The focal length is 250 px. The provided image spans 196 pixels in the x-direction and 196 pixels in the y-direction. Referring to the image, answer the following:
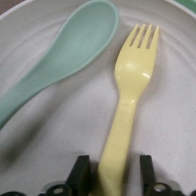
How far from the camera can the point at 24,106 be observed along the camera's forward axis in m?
0.184

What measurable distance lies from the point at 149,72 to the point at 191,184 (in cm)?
7.5

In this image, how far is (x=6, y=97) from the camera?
163 mm

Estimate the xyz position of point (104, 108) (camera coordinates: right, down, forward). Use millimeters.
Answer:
(5, 7, 174)

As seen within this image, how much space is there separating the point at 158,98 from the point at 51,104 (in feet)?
0.245

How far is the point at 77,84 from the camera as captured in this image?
18.1cm

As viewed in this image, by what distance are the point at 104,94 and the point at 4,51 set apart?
0.250 feet

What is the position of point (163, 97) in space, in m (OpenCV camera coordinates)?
(0.045, 0.000, 0.168)

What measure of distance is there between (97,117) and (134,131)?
0.027m

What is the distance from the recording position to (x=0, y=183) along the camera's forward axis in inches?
6.83

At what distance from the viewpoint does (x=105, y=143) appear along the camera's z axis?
0.167 metres

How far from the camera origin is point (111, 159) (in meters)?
0.157

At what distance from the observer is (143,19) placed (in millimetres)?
176

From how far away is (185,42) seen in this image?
167 millimetres

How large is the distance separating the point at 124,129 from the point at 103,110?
22 millimetres

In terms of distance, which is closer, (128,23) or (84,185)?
(84,185)

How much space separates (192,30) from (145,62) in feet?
0.128

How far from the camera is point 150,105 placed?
16.8 cm

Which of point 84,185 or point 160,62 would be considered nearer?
point 84,185

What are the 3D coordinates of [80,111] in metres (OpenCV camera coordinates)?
(-0.011, 0.009, 0.177)
